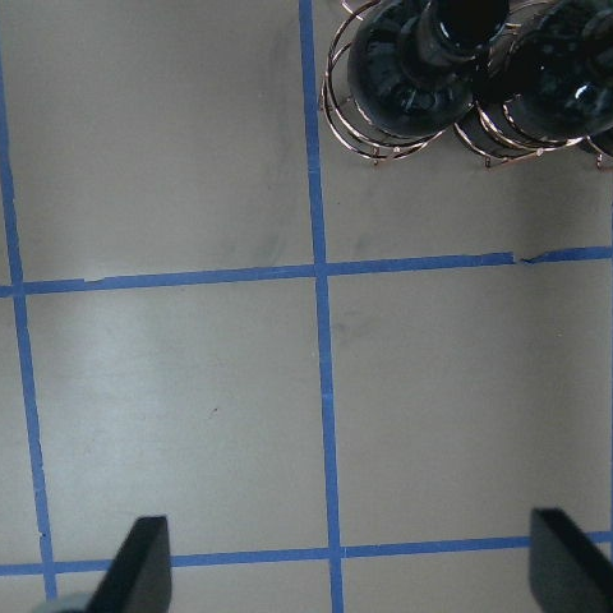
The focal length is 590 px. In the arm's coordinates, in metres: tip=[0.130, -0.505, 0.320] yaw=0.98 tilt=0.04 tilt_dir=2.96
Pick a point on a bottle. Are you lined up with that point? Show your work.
Bottle: at (416, 50)
Going straight down, the gripper lands at: (324, 355)
Error right in the image ≈ 0.043 m
Error up in the image ≈ 0.172 m
Image right, in the arm's axes = (cos(yaw), sin(yaw)) = (cos(0.98), sin(0.98)) = (0.557, 0.830)
Image up, in the arm's axes = (-sin(yaw), cos(yaw)) = (-0.830, 0.557)
Move = error right × image right + error up × image up = 0.043 × (0.557, 0.830) + 0.172 × (-0.830, 0.557) = (-0.119, 0.131) m
Target = tip + move = (0.130, -0.505) + (-0.119, 0.131) = (0.011, -0.374) m
Length of the move = √((-0.119)² + 0.131²) = 0.177 m
Lined up (within 0.02 m)? 0.177 ≥ 0.02, so no
